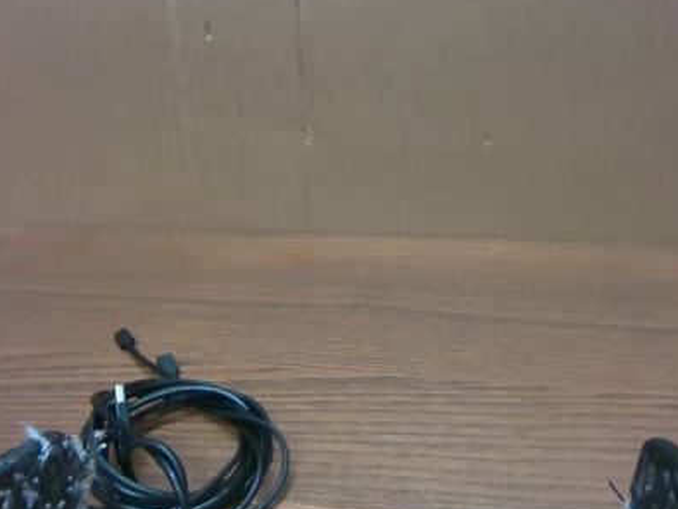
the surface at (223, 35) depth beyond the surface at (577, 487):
11.1 inches
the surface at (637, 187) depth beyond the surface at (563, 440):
8.8 inches
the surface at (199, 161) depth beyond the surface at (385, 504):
13.5 inches
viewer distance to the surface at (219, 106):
24.4 inches
